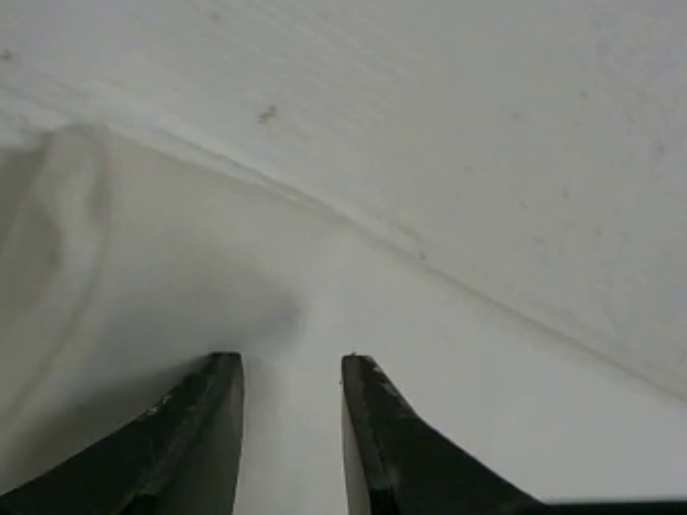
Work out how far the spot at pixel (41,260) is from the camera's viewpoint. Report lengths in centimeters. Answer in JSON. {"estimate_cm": 14.4}
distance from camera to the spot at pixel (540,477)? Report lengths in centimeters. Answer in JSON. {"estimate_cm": 22.8}
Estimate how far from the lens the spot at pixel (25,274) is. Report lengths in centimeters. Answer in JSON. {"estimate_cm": 14.3}
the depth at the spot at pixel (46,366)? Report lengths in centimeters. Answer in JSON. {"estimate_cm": 14.3}
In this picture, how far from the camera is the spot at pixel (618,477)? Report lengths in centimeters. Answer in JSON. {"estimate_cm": 25.1}
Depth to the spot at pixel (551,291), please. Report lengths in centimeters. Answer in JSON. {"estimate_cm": 23.3}
